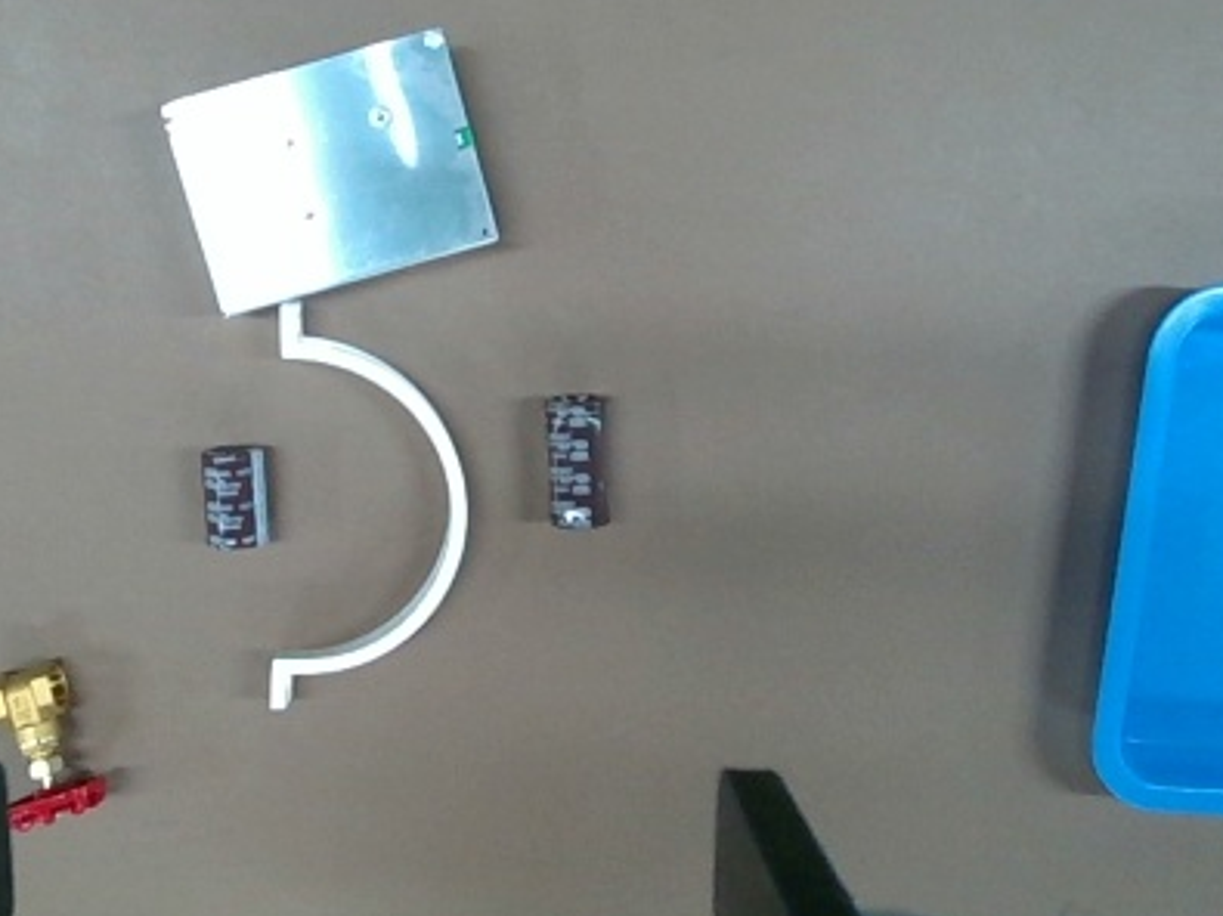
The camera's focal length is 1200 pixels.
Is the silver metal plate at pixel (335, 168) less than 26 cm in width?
Yes.
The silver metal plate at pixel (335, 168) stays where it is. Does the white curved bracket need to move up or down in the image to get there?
Up.
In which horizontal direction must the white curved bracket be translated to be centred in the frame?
Right.
